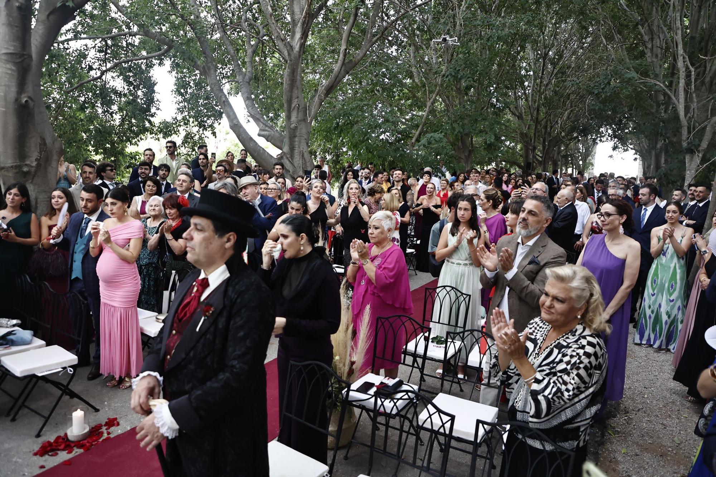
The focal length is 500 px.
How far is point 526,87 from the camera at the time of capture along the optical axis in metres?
23.8

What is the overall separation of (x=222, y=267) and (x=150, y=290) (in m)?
4.74

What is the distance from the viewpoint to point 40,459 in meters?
3.99

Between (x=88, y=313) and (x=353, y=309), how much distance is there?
3.06 meters

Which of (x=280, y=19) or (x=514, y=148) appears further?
(x=514, y=148)

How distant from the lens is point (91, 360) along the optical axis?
5.92m

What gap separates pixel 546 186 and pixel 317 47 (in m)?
12.6

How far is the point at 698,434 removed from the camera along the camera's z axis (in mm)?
2615

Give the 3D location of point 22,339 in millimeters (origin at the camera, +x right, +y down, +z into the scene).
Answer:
(-3187, 963, 4762)

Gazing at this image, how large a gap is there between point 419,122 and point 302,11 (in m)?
6.81

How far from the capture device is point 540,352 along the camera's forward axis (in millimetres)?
2971

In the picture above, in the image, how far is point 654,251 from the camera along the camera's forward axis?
273 inches

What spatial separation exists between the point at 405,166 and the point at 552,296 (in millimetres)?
13440

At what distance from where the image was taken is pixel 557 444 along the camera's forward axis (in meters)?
2.71

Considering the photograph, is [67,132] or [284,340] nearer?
[284,340]

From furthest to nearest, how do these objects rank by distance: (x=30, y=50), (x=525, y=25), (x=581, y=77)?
(x=581, y=77) → (x=525, y=25) → (x=30, y=50)

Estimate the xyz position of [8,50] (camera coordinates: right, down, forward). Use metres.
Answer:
(-4.50, -2.42, 6.45)

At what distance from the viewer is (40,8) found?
699 centimetres

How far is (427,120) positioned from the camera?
18703 millimetres

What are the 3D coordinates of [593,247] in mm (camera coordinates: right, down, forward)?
(2302, 93, 4910)

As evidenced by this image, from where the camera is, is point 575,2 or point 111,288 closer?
point 111,288

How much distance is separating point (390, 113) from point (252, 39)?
500 cm

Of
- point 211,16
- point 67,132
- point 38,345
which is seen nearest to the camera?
point 38,345
